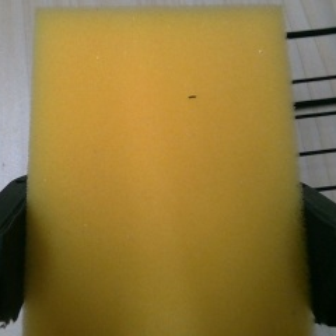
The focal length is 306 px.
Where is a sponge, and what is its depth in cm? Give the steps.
Position in the image: (164, 174)
Opposite edges: (30, 170), (296, 170)
Size in the image = 296 - 30 = 266 px
Physical size: about 6.6 cm
Depth = focal length * physical size / size in the image = 306 * 6.6 / 266 = 7.6 cm
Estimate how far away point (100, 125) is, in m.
0.08
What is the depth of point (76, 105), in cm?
7.5
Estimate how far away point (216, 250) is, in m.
0.07
